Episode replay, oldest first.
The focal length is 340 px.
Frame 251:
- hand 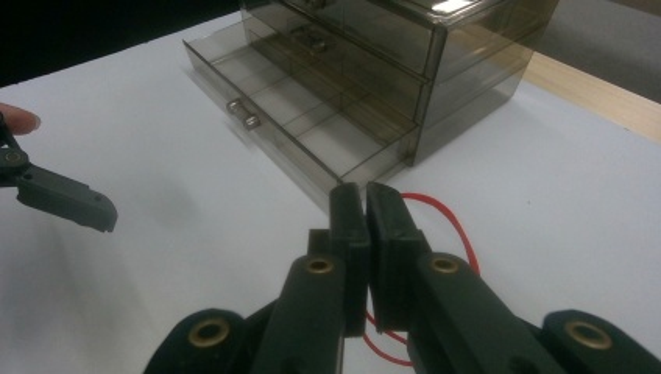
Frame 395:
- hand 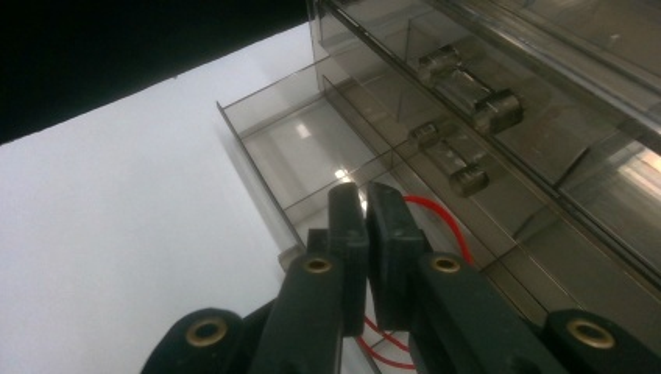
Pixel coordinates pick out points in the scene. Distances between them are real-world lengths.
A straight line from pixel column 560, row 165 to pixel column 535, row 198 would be 1.6 centimeters long.
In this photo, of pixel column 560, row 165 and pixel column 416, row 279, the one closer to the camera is pixel column 416, row 279.
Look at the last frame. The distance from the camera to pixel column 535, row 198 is 10.7 centimeters.
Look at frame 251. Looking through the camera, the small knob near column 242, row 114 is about 26.8 centimeters away.
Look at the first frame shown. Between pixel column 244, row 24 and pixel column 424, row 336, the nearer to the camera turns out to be pixel column 424, row 336.
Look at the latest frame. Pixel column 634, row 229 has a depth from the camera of 8.4 centimeters.
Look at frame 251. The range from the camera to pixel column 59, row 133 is 28.2 centimeters.
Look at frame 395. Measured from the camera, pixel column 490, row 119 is 9.5 centimeters away.
